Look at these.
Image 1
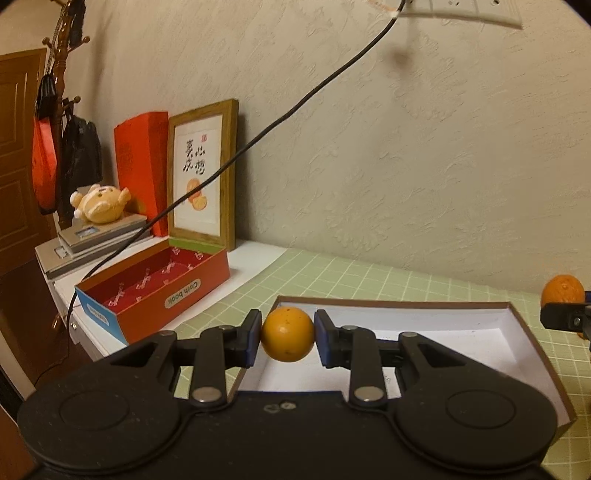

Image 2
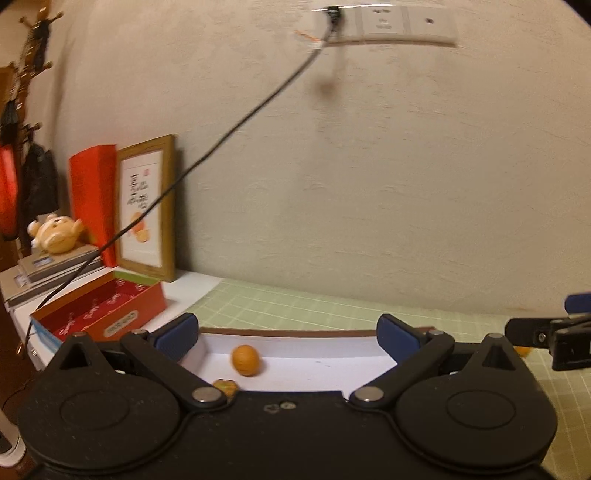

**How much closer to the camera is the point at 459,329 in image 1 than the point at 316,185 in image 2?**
7.4 in.

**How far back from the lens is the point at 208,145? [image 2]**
22.2 in.

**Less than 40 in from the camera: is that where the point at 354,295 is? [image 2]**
Yes.

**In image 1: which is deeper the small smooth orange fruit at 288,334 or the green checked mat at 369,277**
The green checked mat.

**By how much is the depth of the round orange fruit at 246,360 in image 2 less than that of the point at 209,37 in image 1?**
8.5 in.

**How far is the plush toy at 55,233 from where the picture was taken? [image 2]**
23.3 in.

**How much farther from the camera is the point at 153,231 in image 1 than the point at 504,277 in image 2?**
13.6 in.

